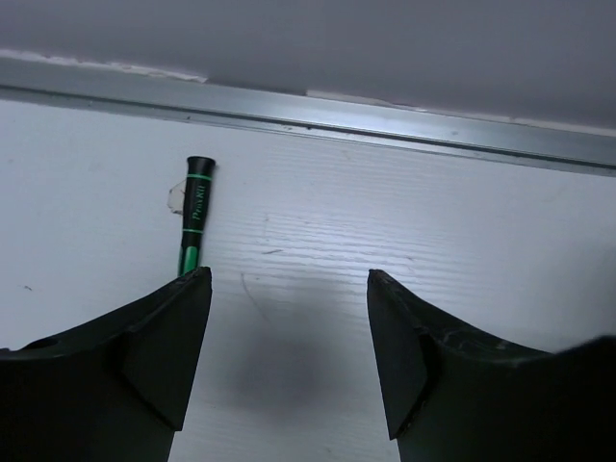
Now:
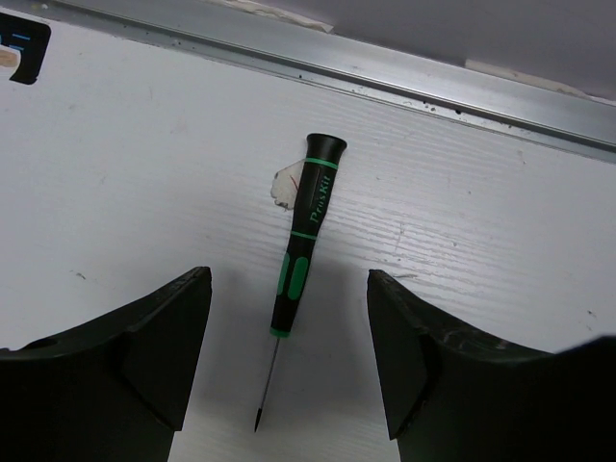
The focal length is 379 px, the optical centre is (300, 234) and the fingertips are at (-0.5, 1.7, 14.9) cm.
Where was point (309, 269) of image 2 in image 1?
[199, 255]
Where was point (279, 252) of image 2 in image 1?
[177, 246]
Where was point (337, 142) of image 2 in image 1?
[207, 161]
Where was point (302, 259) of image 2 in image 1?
[191, 248]
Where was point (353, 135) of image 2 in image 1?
[224, 154]
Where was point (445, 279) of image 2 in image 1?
[302, 249]
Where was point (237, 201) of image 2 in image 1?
[143, 214]
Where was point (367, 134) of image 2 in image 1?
[234, 152]
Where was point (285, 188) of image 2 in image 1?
[178, 199]
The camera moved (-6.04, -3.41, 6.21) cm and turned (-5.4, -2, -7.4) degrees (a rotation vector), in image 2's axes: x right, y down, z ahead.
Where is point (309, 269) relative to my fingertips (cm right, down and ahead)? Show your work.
Match in image 1: (199, 255)
Lens distortion: small
Without the rotation = (199, 255) rotated by (5.4, 2, 7.4) degrees = (213, 207)
Disparity in x = 213 - 309 = -96 px
Pixels from centre = 213 - 300 = -87 px
Depth = (focal length · move right - pixels from centre · move ahead) / disparity = (379 · (-6.04) - (-87) · 6.21) / (-96) = (-2289.16 - (-540.27)) / (-96) = -1748.89 / (-96) = 18.2 cm
Right of the camera = (x - centre x) · depth / focal length = (309 - 300) · 18.2 / 379 = 0.4 cm
Down from the camera = (y - centre y) · depth / focal length = (269 - 234) · 18.2 / 379 = 1.7 cm
Offset = (right, down, depth) - fingertips = (0.4, 1.7, 18.2) - (-0.5, 1.7, 14.9) = (0.9, 0.0, 3.3) cm
Between the fingers? no
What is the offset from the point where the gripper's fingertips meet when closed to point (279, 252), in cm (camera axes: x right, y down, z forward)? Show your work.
Match in image 1: (177, 246)
Lens distortion: small
Without the rotation = (177, 246) rotated by (5.4, 2, 7.4) degrees = (193, 195)
Disparity in x = 193 - 279 = -86 px
Pixels from centre = 193 - 300 = -107 px
Depth = (focal length · move right - pixels from centre · move ahead) / disparity = (379 · (-6.04) - (-107) · 6.21) / (-86) = (-2289.16 - (-664.47)) / (-86) = -1624.69 / (-86) = 18.9 cm
Right of the camera = (x - centre x) · depth / focal length = (279 - 300) · 18.9 / 379 = -1.0 cm
Down from the camera = (y - centre y) · depth / focal length = (252 - 234) · 18.9 / 379 = 0.9 cm
Offset = (right, down, depth) - fingertips = (-1.0, 0.9, 18.9) - (-0.5, 1.7, 14.9) = (-0.5, -0.8, 4.0) cm
Between the fingers? no
